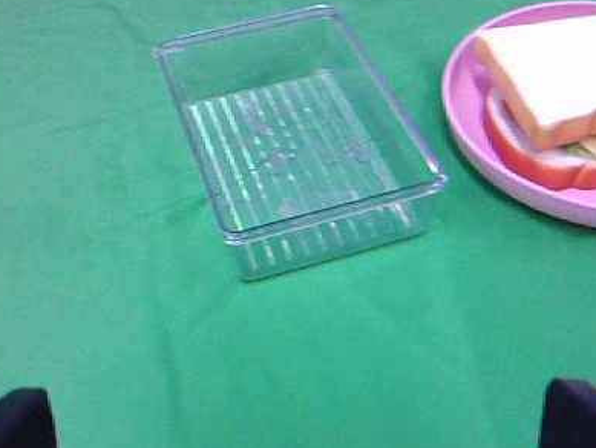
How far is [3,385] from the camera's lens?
15.94 inches

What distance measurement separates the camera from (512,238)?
460 millimetres

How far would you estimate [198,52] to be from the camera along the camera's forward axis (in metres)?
0.53

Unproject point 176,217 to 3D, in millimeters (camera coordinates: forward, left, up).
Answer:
(480, 77, 4)

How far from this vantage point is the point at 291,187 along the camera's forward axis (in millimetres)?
492

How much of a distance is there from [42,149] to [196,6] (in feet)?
0.64

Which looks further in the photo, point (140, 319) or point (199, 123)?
point (199, 123)

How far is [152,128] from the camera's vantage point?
1.766 feet

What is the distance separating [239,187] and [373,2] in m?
0.23

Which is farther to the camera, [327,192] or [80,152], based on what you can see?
[80,152]

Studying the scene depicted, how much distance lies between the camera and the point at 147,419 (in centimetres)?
38.9

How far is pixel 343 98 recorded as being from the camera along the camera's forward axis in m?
0.55

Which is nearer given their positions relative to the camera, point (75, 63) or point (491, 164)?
point (491, 164)

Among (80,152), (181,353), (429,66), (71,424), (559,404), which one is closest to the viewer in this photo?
(559,404)

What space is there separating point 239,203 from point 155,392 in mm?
138

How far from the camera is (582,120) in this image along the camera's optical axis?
1.486 feet

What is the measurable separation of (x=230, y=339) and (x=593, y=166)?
0.802 feet

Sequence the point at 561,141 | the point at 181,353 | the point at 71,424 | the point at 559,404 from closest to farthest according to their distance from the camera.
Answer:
the point at 559,404 → the point at 71,424 → the point at 181,353 → the point at 561,141

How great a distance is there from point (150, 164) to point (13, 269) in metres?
0.11

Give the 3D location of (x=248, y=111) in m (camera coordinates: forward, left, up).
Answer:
(0.545, 0.035, 0.081)

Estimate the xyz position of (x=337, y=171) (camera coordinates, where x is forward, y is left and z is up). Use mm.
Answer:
(501, -26, 35)

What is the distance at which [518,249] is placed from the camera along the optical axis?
0.46 meters

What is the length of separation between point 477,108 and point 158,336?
269 mm
